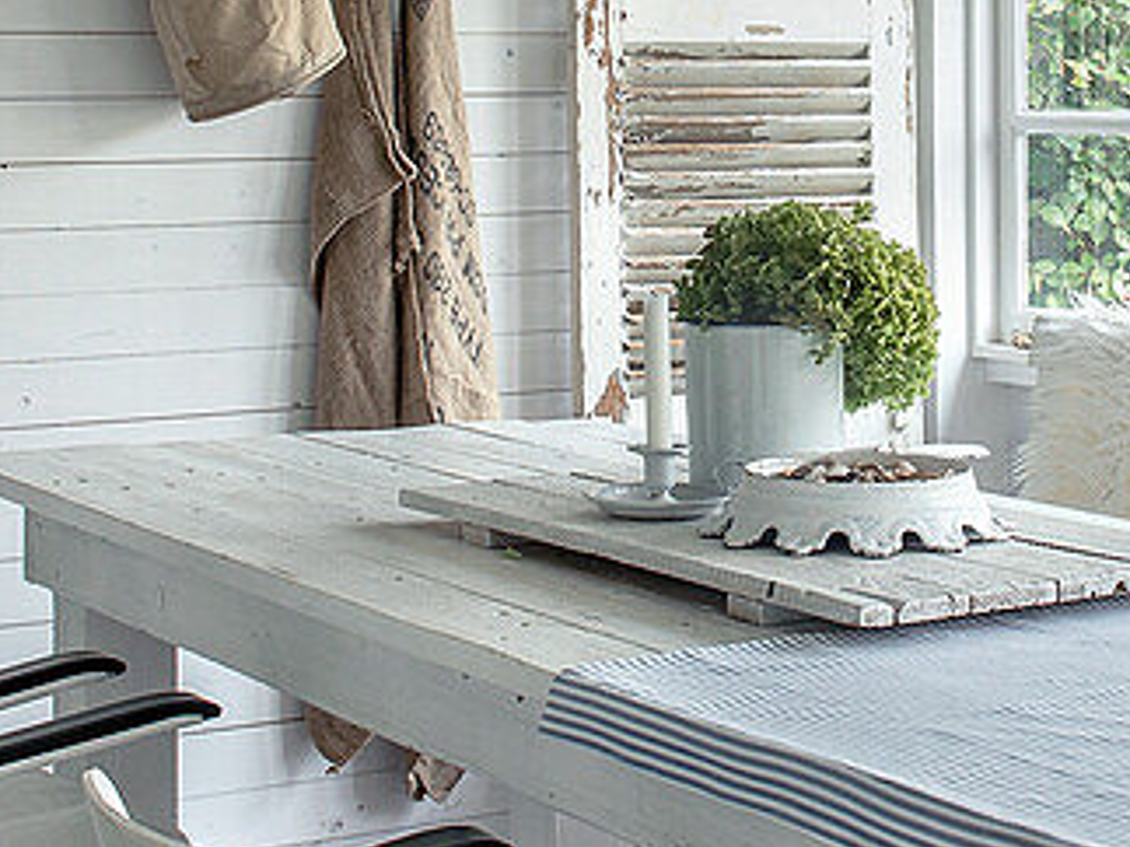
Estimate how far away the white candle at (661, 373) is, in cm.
299.2
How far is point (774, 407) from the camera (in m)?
2.83
